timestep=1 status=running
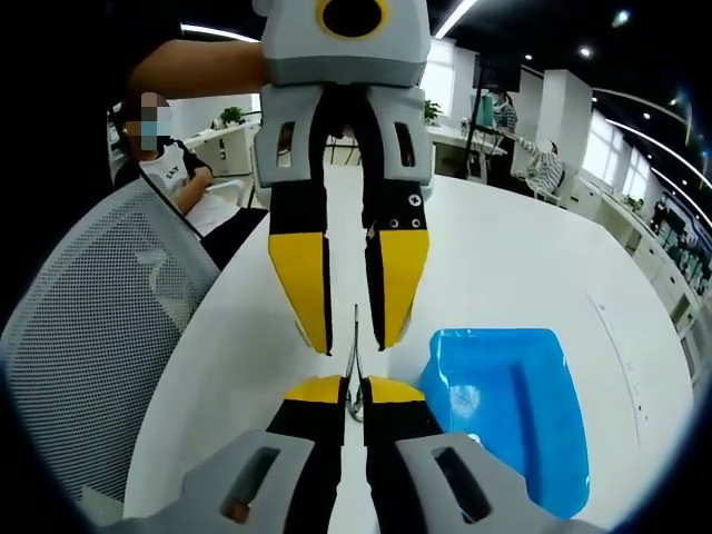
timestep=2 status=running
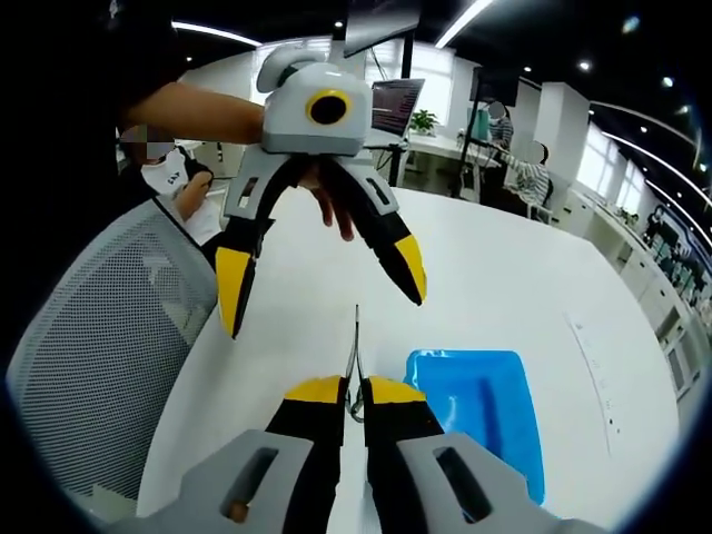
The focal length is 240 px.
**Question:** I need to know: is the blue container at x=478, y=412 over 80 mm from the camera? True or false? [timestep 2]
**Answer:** true

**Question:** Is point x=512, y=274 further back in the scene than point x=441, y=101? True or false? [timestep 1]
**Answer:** false

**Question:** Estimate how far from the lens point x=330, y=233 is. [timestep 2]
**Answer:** approx. 427 mm

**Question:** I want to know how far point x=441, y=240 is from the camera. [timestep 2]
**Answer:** approx. 444 mm

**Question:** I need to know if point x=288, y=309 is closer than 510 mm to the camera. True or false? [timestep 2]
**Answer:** true

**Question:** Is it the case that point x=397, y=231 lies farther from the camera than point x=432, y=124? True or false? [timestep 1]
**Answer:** false

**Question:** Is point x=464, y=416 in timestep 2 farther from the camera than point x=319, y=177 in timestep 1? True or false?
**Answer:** true

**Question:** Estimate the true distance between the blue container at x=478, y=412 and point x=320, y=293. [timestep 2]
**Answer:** approx. 241 mm

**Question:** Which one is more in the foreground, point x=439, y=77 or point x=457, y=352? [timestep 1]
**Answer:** point x=457, y=352

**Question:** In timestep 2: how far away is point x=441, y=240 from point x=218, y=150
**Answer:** approx. 3634 mm

